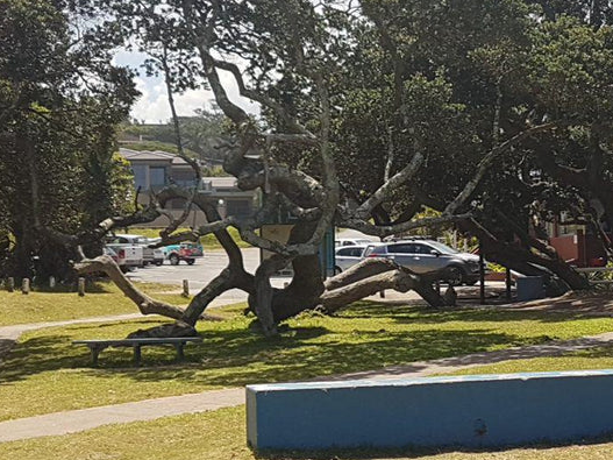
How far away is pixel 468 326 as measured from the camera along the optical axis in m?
24.3

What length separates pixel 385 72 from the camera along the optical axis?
2531 cm

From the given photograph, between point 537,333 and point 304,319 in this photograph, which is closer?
point 537,333

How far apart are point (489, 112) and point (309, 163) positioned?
217 inches

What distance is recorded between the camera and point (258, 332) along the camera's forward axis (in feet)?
82.3

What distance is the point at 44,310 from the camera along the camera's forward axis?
3474 cm

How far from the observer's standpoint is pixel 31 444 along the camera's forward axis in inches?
489

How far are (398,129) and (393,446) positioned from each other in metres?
15.1

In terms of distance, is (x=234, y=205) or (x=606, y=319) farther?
(x=234, y=205)

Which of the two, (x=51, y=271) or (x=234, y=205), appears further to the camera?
(x=234, y=205)

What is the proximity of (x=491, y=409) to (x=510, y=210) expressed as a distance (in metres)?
22.0

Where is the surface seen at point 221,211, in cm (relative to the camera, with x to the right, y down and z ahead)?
(-177, -41, 2614)

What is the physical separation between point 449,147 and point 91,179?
63.6ft

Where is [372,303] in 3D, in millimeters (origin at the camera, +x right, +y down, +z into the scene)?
(1850, 2012, 33798)

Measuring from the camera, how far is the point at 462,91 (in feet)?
86.2

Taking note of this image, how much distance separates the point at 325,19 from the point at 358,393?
44.2 feet

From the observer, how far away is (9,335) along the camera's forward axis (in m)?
28.2

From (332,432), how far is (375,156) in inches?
693

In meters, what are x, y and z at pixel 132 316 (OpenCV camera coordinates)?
(-4.57, 2.25, 33.13)

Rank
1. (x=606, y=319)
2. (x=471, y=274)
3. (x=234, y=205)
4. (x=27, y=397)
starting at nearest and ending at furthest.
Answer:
(x=27, y=397), (x=606, y=319), (x=471, y=274), (x=234, y=205)

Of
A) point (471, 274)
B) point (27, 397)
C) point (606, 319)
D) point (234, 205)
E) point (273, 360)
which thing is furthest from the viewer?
point (234, 205)

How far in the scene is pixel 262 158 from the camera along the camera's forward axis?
2536cm

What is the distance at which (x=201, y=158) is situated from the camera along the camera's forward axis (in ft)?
97.6
